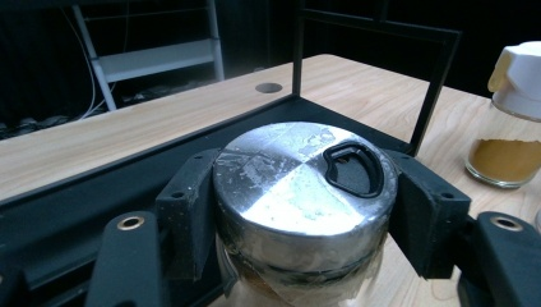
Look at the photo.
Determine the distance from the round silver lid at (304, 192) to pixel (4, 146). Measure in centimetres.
36.7 centimetres
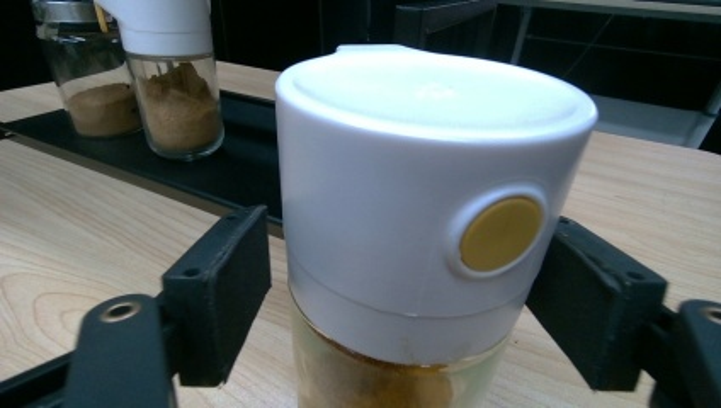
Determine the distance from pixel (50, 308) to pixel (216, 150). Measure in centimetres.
14.5 centimetres
